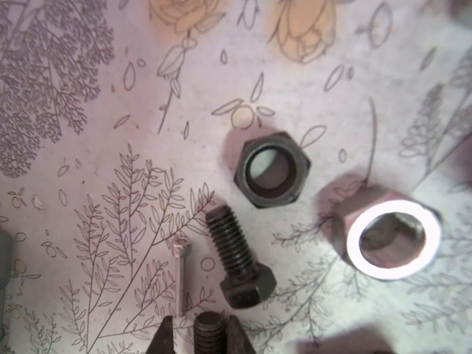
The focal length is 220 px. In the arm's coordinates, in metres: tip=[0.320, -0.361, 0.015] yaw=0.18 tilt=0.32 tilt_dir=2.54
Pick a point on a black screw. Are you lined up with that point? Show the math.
Black screw: pixel (209, 325)
Spot straight below the gripper: (204, 323)
Offset right in the picture ≈ 0.004 m
Offset up in the picture ≈ 0.007 m
Picture right, in the arm's axes = (cos(yaw), sin(yaw)) = (cos(0.18), sin(0.18)) = (0.984, 0.179)
Picture up, in the arm's axes = (-sin(yaw), cos(yaw)) = (-0.179, 0.984)
Move = offset right × picture right + offset up × picture up = 0.004 × (0.984, 0.179) + 0.007 × (-0.179, 0.984) = (0.003, 0.008) m
Goal = tip + move = (0.320, -0.361) + (0.003, 0.008) = (0.323, -0.353) m
Distance to move = √(0.003² + 0.008²) = 0.009 m
Lined up (within 0.02 m)? 0.009 < 0.02, so yes
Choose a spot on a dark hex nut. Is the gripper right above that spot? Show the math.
Dark hex nut: pixel (280, 196)
Spot straight below the gripper: (204, 323)
Offset right in the picture ≈ 0.027 m
Offset up in the picture ≈ 0.057 m
Picture right, in the arm's axes = (cos(yaw), sin(yaw)) = (cos(0.18), sin(0.18)) = (0.984, 0.179)
Picture up, in the arm's axes = (-sin(yaw), cos(yaw)) = (-0.179, 0.984)
Move = offset right × picture right + offset up × picture up = 0.027 × (0.984, 0.179) + 0.057 × (-0.179, 0.984) = (0.016, 0.061) m
Goal = tip + move = (0.320, -0.361) + (0.016, 0.061) = (0.336, -0.300) m
Distance to move = √(0.016² + 0.061²) = 0.063 m
Lined up (within 0.02 m)? 0.063 ≥ 0.02, so no
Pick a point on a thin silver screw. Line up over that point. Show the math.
Thin silver screw: pixel (181, 244)
Spot straight below the gripper: (204, 323)
Offset right in the picture ≈ -0.008 m
Offset up in the picture ≈ 0.036 m
Picture right, in the arm's axes = (cos(yaw), sin(yaw)) = (cos(0.18), sin(0.18)) = (0.984, 0.179)
Picture up, in the arm's axes = (-sin(yaw), cos(yaw)) = (-0.179, 0.984)
Move = offset right × picture right + offset up × picture up = -0.008 × (0.984, 0.179) + 0.036 × (-0.179, 0.984) = (-0.014, 0.034) m
Goal = tip + move = (0.320, -0.361) + (-0.014, 0.034) = (0.306, -0.327) m
Distance to move = √((-0.014)² + 0.034²) = 0.037 m
Lined up to begin with (within 0.02 m)? 0.037 ≥ 0.02, so no
